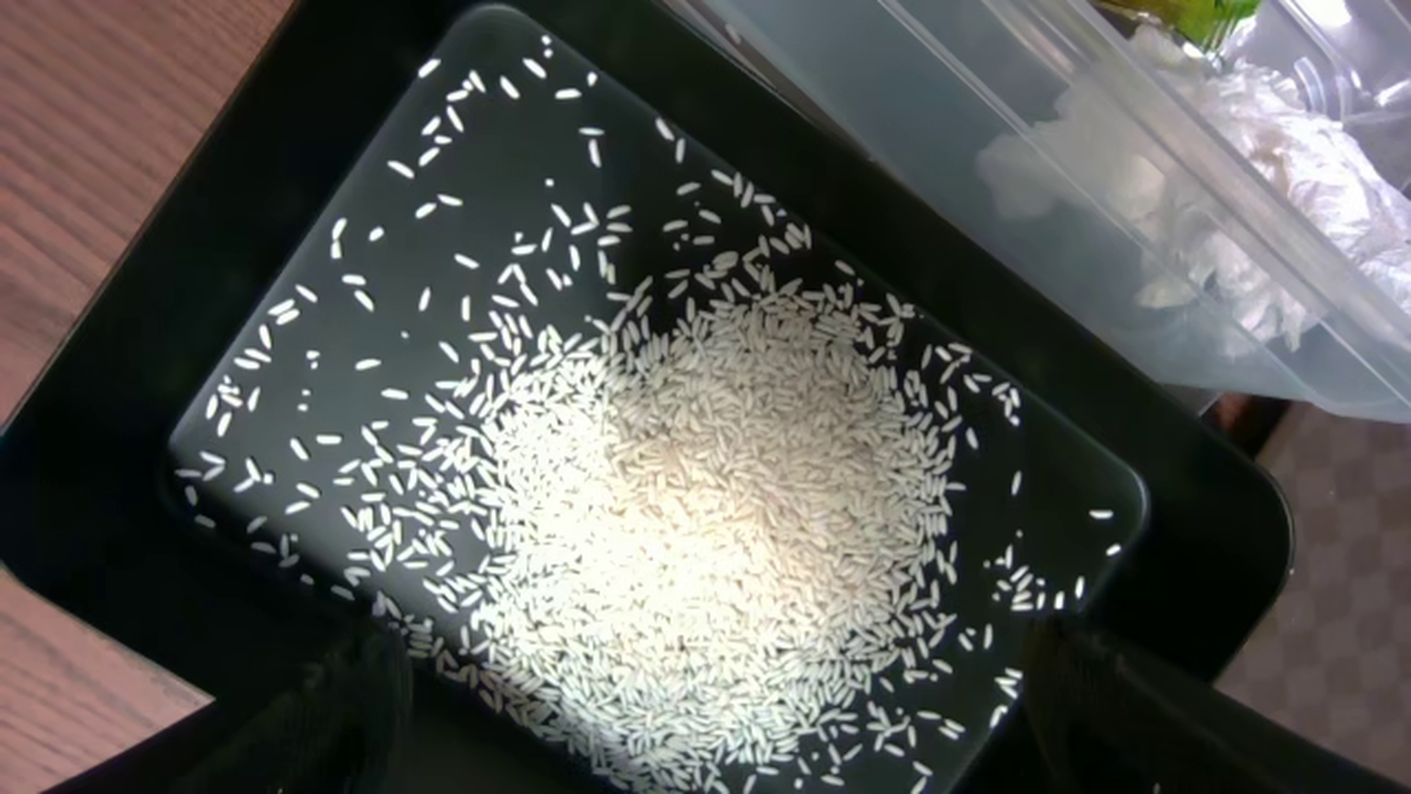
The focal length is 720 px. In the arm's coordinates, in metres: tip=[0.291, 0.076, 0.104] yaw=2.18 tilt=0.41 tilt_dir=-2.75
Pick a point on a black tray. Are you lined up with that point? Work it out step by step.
Black tray: at (100, 550)
Going straight down, the gripper lands at: (670, 495)
Offset right in the picture: about -0.139 m
Offset up in the picture: about -0.009 m
Picture right, in the arm's axes = (cos(yaw), sin(yaw)) = (cos(2.18), sin(2.18)) = (-0.572, 0.820)
Picture up, in the arm's axes = (-sin(yaw), cos(yaw)) = (-0.820, -0.572)
Move = offset right * picture right + offset up * picture up = -0.139 * (-0.572, 0.820) + (-0.009) * (-0.820, -0.572) = (0.087, -0.109) m
Goal = tip + move = (0.291, 0.076) + (0.087, -0.109) = (0.378, -0.033) m
Distance to move = sqrt(0.087^2 + (-0.109)^2) = 0.139 m
Lined up (within 0.02 m)? 0.139 >= 0.02, so no
